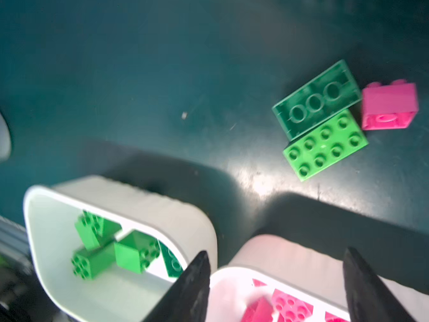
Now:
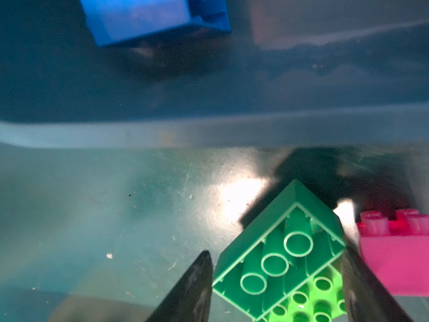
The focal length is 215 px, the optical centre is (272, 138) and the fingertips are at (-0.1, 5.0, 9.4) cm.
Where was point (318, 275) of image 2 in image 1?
[340, 116]
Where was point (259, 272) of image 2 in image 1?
[303, 106]
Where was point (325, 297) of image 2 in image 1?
[341, 138]
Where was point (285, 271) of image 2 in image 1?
[319, 109]
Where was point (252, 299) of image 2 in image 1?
[293, 125]
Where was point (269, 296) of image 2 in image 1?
[305, 125]
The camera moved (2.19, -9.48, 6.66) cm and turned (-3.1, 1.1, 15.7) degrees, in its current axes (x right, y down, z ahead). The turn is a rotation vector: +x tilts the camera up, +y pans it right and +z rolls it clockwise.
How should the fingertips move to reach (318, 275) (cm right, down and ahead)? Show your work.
Same point in image 1: (340, 116)
Lens distortion: small
Without the rotation = (340, 116) rotated by (3.1, -1.1, -15.7) degrees = (326, 87)
Disparity in y = 87 - 275 = -188 px
Pixels from centre = 87 - 138 = -51 px
Depth = (focal length · move down - pixels from centre · move ahead) / disparity = (215 · (-9.48) - (-51) · 6.66) / (-188) = (-2038.2 - (-339.66)) / (-188) = -1698.54 / (-188) = 9.0 cm
Right of the camera ≈ 2.0 cm
Down from the camera ≈ 5.4 cm
From the fingertips = (right, down, depth) - fingertips = (2.0, 5.4, 9.0) - (-0.1, 5.0, 9.4) = (2.1, 0.4, -0.4) cm
Between the fingers? maybe
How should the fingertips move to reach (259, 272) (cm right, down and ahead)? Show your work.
Same point in image 1: (303, 106)
Lens distortion: small
Without the rotation = (303, 106) rotated by (3.1, -1.1, -15.7) degrees = (288, 88)
Disparity in y = 88 - 272 = -184 px
Pixels from centre = 88 - 138 = -50 px
Depth = (focal length · move down - pixels from centre · move ahead) / disparity = (215 · (-9.48) - (-50) · 6.66) / (-184) = (-2038.2 - (-333)) / (-184) = -1705.2 / (-184) = 9.3 cm
Right of the camera ≈ -0.6 cm
Down from the camera ≈ 5.4 cm
From the fingertips = (right, down, depth) - fingertips = (-0.6, 5.4, 9.3) - (-0.1, 5.0, 9.4) = (-0.5, 0.4, -0.1) cm
Between the fingers? yes
